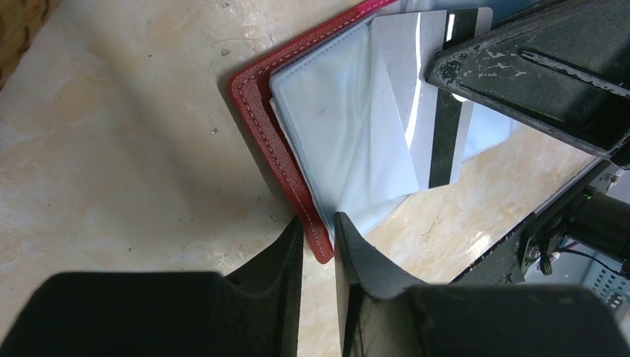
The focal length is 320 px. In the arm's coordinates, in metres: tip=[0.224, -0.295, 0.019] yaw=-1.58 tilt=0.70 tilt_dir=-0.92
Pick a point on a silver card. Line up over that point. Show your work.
Silver card: at (400, 60)
Spot straight below the gripper: (320, 220)
Offset right in the image ~ 0.038 m
Offset up in the image ~ 0.067 m
Image right, in the arm's axes = (cos(yaw), sin(yaw)) = (cos(-1.58), sin(-1.58)) = (-0.009, -1.000)
Image up, in the arm's axes = (-sin(yaw), cos(yaw)) = (1.000, -0.009)
Move = offset right * image right + offset up * image up = 0.038 * (-0.009, -1.000) + 0.067 * (1.000, -0.009) = (0.067, -0.039) m
Target = tip + move = (0.224, -0.295) + (0.067, -0.039) = (0.291, -0.334) m
Distance to move = sqrt(0.067**2 + (-0.039)**2) = 0.078 m
Lined up to begin with (within 0.02 m)? 0.078 >= 0.02, so no
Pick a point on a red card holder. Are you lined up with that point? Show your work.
Red card holder: at (257, 111)
Spot straight below the gripper: (320, 220)
Offset right in the image ~ -0.025 m
Offset up in the image ~ 0.054 m
Image right, in the arm's axes = (cos(yaw), sin(yaw)) = (cos(-1.58), sin(-1.58)) = (-0.009, -1.000)
Image up, in the arm's axes = (-sin(yaw), cos(yaw)) = (1.000, -0.009)
Move = offset right * image right + offset up * image up = -0.025 * (-0.009, -1.000) + 0.054 * (1.000, -0.009) = (0.054, 0.025) m
Target = tip + move = (0.224, -0.295) + (0.054, 0.025) = (0.278, -0.270) m
Distance to move = sqrt(0.054**2 + 0.025**2) = 0.060 m
Lined up (within 0.02 m)? 0.060 >= 0.02, so no
